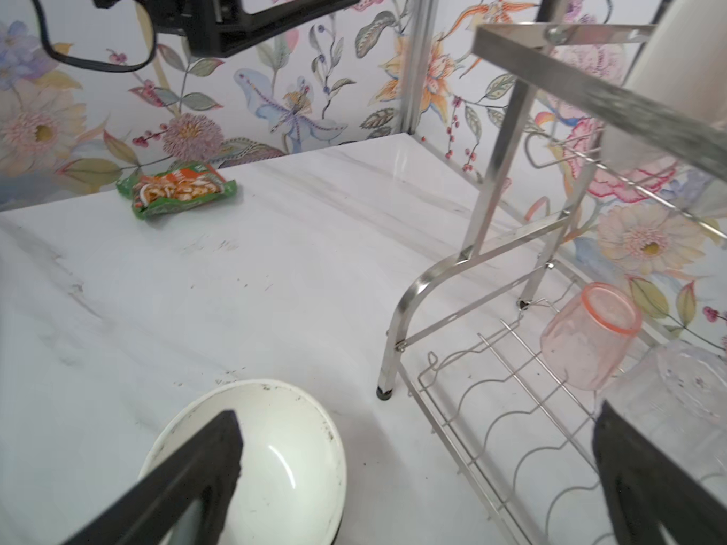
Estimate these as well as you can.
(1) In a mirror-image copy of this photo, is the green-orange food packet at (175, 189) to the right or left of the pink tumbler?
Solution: Right.
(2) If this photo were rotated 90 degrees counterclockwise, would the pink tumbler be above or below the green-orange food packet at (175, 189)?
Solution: Above.
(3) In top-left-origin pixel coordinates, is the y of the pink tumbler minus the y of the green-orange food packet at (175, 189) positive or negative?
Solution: Positive.
